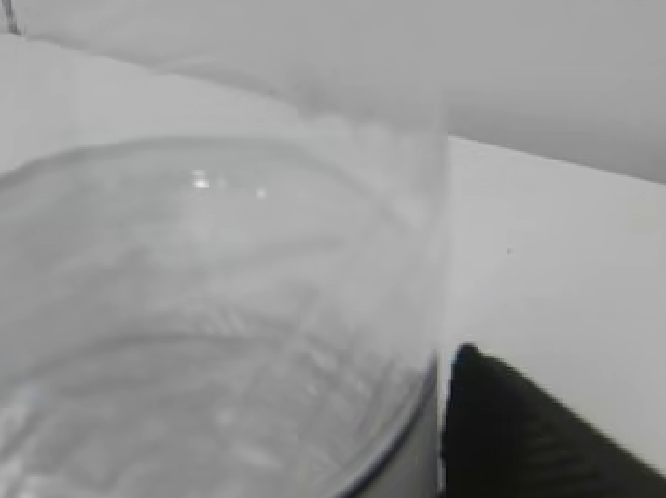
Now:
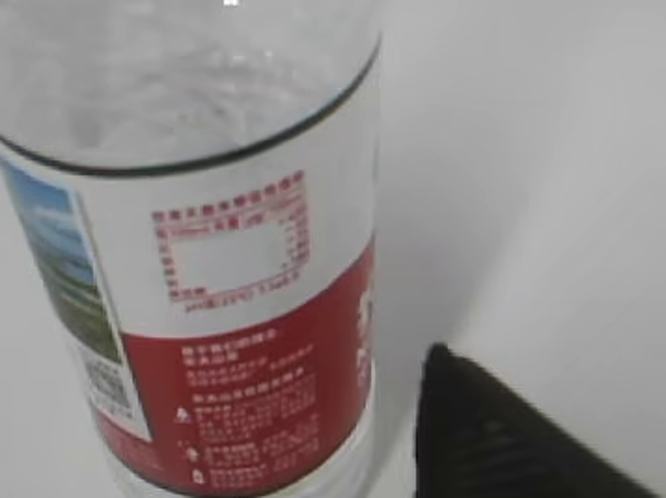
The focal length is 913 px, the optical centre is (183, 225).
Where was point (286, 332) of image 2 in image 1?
out of view
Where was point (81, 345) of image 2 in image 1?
out of view
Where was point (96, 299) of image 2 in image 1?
out of view
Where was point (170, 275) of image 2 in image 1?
out of view
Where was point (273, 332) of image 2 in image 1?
out of view
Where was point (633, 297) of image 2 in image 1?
out of view
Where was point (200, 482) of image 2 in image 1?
out of view
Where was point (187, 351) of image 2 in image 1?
out of view
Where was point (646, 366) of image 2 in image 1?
out of view
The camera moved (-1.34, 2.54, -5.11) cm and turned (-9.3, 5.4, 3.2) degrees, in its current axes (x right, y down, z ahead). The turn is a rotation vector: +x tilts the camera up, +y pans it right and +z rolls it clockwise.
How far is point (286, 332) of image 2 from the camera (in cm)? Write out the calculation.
In image 1: out of view, so can't triangulate
Depth by eye ≈ 15.2 cm
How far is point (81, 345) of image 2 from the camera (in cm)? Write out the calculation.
In image 1: out of view, so can't triangulate
Depth by eye ≈ 16.4 cm
